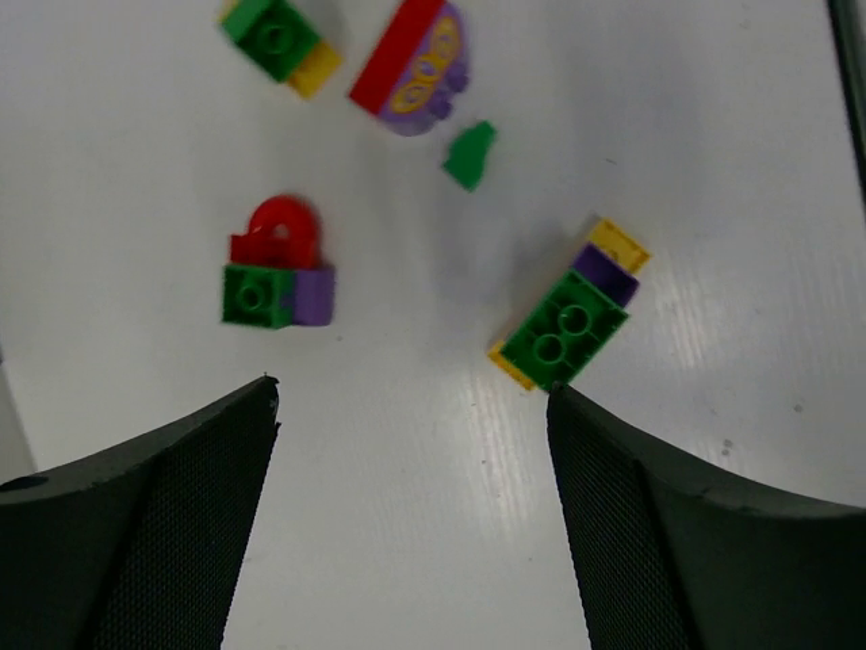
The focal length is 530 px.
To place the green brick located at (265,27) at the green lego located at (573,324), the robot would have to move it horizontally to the right in the image.
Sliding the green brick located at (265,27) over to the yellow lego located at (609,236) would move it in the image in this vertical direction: down.
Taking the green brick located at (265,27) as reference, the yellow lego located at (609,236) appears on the right side in the photo.
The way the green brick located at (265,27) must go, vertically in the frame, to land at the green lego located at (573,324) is down.
